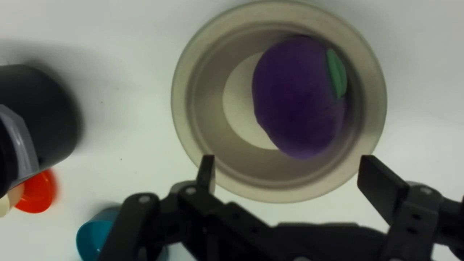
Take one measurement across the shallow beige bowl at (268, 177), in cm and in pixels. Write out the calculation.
Actual span ≈ 16.2 cm
Edge pixels: (172, 101), (386, 101)
Apparent span = 386 − 172 = 214 px
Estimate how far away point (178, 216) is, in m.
0.113
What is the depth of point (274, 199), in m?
0.229
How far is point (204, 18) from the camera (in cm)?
22.0
